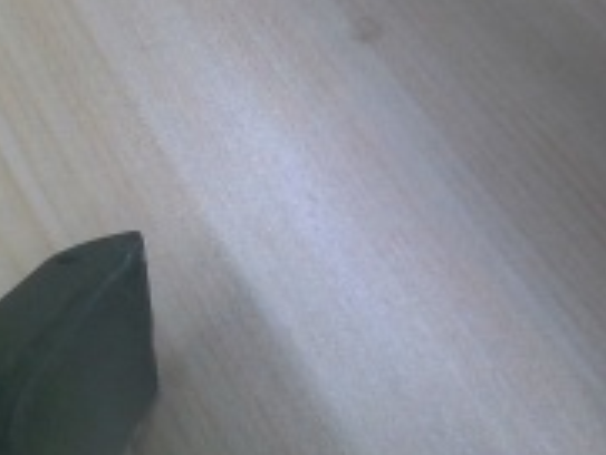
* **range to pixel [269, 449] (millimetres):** 99
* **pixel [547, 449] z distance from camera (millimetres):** 95
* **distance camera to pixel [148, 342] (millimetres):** 95
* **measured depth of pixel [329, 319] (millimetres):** 107
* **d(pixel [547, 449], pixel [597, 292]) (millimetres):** 25
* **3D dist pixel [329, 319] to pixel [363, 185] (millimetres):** 24
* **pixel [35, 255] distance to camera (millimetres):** 118
